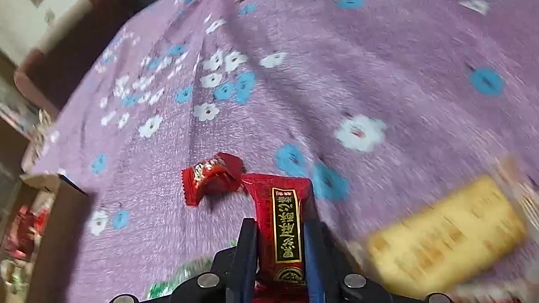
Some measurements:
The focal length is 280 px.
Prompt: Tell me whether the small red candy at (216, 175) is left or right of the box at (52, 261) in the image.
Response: right

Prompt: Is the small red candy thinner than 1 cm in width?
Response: no

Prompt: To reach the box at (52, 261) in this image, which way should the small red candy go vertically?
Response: down

